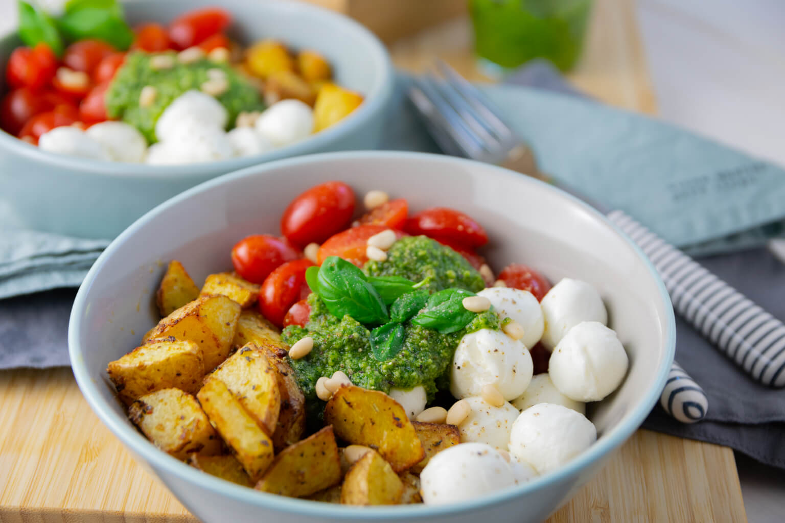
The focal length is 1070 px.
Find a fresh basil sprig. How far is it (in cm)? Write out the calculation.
Pixel: (347, 291)
Endpoints: (311, 266), (387, 321)
Apparent size = √((387 − 311)² + (321 − 266)²) = 94 px
Physical size ≈ 3.1 cm
Depth = focal length × physical size / apparent size = 1070 × 3.1 / 94 = 35.3 cm
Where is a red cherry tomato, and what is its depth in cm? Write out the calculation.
Pixel: (351, 244)
Endpoints: (316, 256), (402, 231)
Apparent size = √((402 − 316)² + (256 − 231)²) = 90 px
Physical size ≈ 3.3 cm
Depth = focal length × physical size / apparent size = 1070 × 3.3 / 90 = 39.2 cm
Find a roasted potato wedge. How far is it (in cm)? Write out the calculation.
Pixel: (288, 399)
Endpoints: (277, 347), (293, 444)
Apparent size = √((293 − 277)² + (444 − 347)²) = 98 px
Physical size ≈ 3.0 cm
Depth = focal length × physical size / apparent size = 1070 × 3.0 / 98 = 32.8 cm
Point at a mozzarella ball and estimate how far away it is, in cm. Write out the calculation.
Pixel: (464, 474)
Endpoints: (420, 484), (509, 465)
Apparent size = √((509 − 420)² + (484 − 465)²) = 91 px
Physical size ≈ 2.6 cm
Depth = focal length × physical size / apparent size = 1070 × 2.6 / 91 = 30.6 cm
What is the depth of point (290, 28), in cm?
57.3
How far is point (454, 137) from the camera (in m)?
0.520
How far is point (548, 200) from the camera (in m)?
0.398
